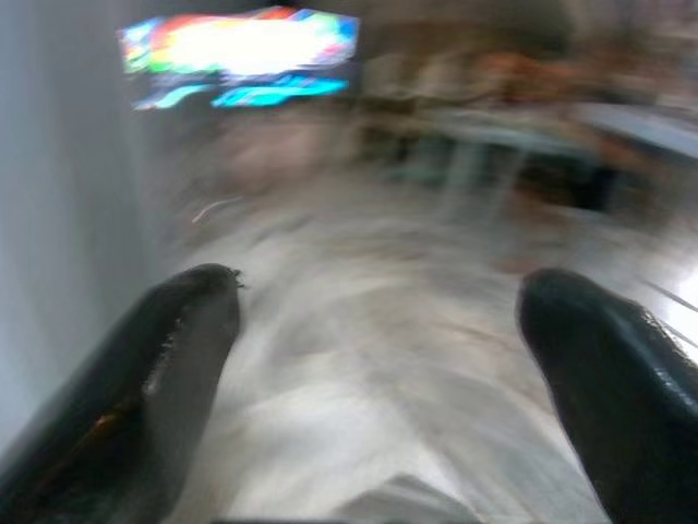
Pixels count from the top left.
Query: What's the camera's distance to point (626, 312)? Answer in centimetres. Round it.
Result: Roughly 7 centimetres from the viewpoint.
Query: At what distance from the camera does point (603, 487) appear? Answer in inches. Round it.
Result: About 3 inches from the camera.
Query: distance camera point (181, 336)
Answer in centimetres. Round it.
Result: It's 7 centimetres away.
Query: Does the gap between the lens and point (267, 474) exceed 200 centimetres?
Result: No
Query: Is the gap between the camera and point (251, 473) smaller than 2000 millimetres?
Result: Yes
